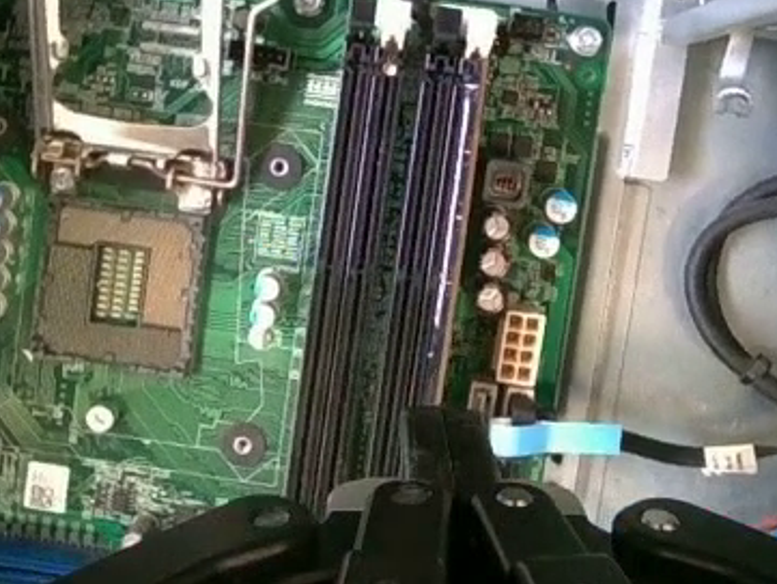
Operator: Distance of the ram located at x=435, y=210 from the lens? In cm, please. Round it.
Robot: 22
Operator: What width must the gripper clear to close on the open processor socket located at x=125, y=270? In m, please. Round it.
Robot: 0.04
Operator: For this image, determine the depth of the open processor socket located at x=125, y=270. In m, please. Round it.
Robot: 0.22
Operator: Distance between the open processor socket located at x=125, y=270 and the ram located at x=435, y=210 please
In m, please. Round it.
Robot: 0.08
